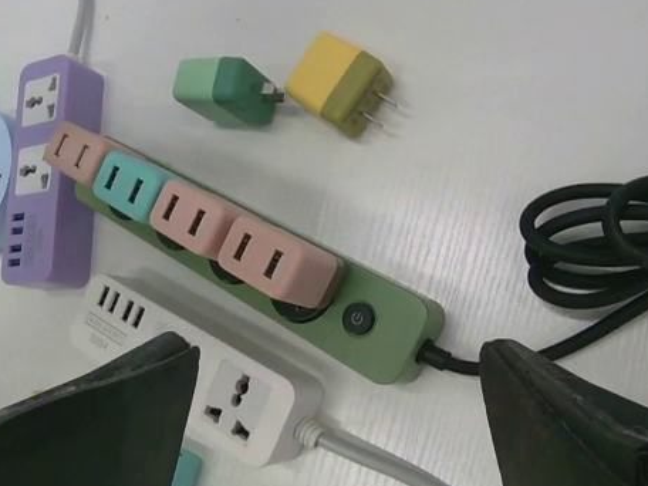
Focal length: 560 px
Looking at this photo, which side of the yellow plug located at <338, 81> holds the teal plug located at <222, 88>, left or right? Left.
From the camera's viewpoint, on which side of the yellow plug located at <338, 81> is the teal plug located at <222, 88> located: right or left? Left.
